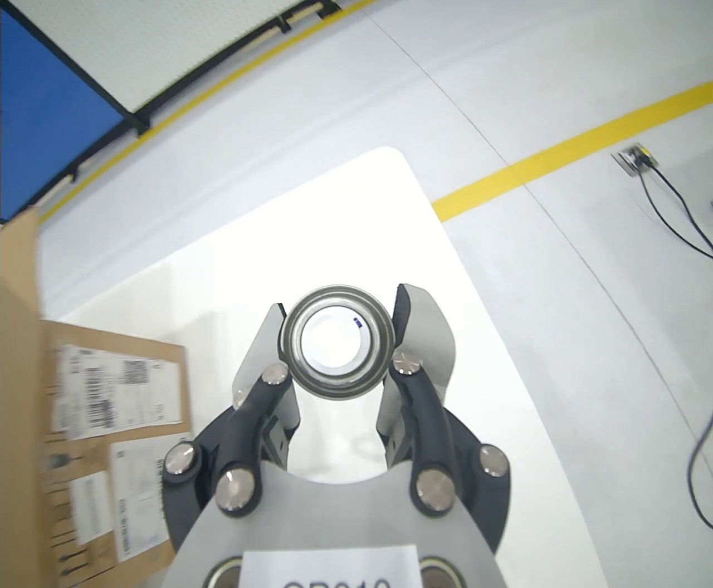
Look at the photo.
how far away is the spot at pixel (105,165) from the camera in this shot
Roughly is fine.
Around 188 cm.
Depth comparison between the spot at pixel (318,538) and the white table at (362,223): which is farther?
The white table at (362,223) is farther.
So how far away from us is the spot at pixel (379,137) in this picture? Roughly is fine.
The spot at pixel (379,137) sits about 119 cm away.
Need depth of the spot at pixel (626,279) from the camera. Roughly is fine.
Somewhere near 75 cm.
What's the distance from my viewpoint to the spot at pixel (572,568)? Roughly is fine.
Somewhere near 19 cm.
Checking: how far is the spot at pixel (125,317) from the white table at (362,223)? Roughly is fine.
I'd say 38 cm.
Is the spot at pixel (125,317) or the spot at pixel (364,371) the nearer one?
The closer one is the spot at pixel (364,371).
